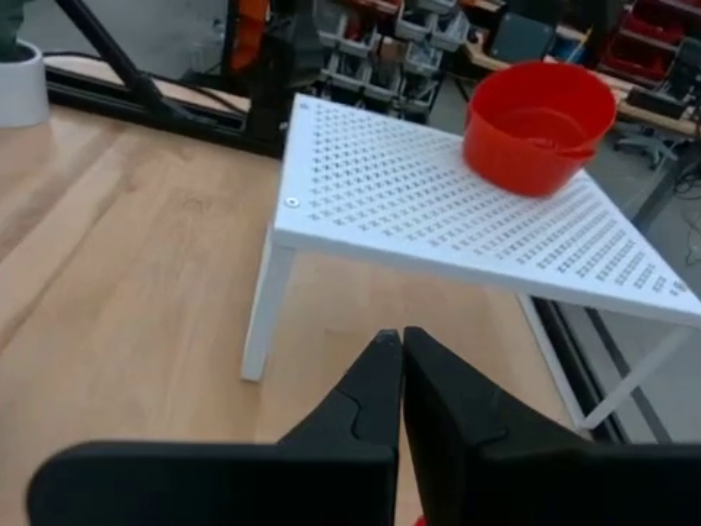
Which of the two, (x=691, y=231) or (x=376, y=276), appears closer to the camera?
(x=376, y=276)

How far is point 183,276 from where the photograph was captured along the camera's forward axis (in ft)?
1.52

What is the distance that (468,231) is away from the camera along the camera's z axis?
13.49 inches

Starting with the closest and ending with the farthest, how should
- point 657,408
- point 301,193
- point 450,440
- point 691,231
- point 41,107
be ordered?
point 450,440 → point 301,193 → point 41,107 → point 657,408 → point 691,231

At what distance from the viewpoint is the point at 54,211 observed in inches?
19.12

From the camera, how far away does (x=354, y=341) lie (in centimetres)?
45.8

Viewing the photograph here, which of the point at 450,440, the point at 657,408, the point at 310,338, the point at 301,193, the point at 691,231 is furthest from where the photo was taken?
the point at 691,231

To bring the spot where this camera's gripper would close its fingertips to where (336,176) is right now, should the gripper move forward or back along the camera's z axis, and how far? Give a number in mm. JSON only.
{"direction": "forward", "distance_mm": 250}

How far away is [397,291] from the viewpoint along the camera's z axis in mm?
538

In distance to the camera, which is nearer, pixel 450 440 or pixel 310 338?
pixel 450 440

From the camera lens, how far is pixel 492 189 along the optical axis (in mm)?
411

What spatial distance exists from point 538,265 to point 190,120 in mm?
552

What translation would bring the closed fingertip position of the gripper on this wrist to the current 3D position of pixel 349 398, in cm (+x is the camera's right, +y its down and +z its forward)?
(-1.1, 0.1, -4.0)

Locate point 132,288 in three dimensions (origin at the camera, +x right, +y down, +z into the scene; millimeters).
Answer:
(-202, 24, 433)

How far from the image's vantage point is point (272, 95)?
0.64m

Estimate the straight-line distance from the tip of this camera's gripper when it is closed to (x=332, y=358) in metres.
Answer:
0.33

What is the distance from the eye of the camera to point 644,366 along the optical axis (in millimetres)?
363

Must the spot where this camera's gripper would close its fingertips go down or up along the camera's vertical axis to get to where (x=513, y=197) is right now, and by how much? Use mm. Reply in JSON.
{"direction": "up", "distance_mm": 75}

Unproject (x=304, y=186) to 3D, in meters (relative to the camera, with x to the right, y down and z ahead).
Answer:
(-0.032, -0.054, 0.332)

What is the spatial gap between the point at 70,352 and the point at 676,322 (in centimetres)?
45.3

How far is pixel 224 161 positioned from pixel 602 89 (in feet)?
1.56

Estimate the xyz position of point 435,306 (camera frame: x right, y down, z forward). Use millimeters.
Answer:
(97, 49, 536)

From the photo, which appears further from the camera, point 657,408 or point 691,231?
point 691,231

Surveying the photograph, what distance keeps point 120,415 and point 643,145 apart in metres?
4.38

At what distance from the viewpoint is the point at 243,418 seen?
35.7 cm

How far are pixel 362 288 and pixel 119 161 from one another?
35.1 cm

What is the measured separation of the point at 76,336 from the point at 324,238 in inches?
9.25
